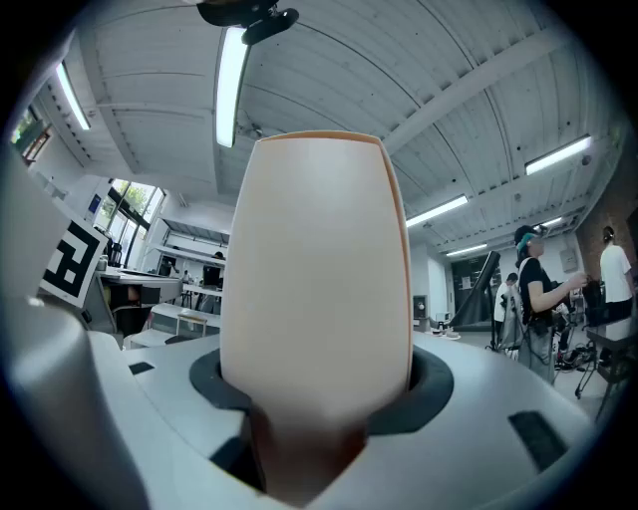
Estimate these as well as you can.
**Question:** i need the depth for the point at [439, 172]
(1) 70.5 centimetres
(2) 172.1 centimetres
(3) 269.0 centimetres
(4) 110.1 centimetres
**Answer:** (2) 172.1 centimetres

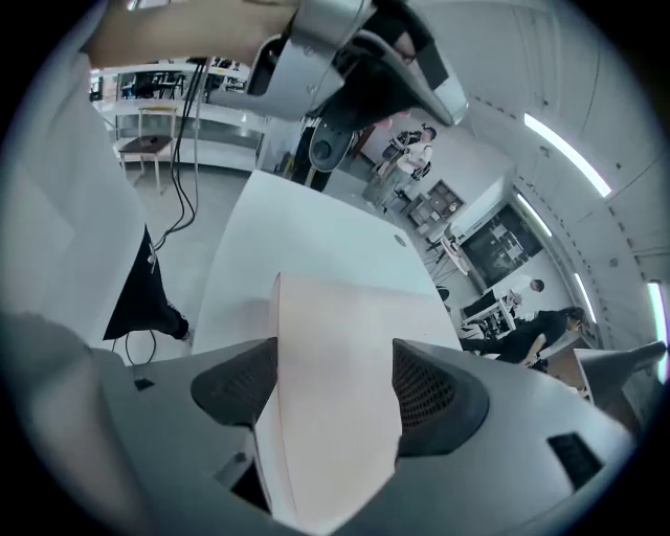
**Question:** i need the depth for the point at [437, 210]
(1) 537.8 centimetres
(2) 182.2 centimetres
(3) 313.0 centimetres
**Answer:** (3) 313.0 centimetres

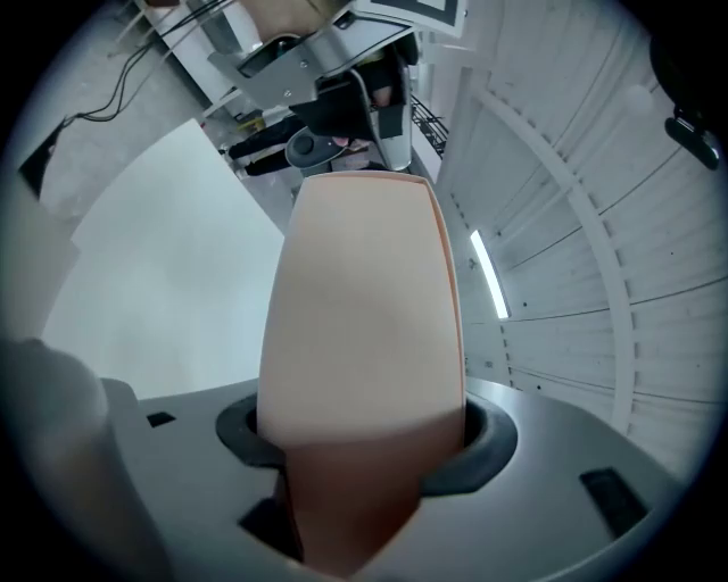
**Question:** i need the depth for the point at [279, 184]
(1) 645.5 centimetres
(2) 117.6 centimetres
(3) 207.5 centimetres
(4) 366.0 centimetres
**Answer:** (3) 207.5 centimetres

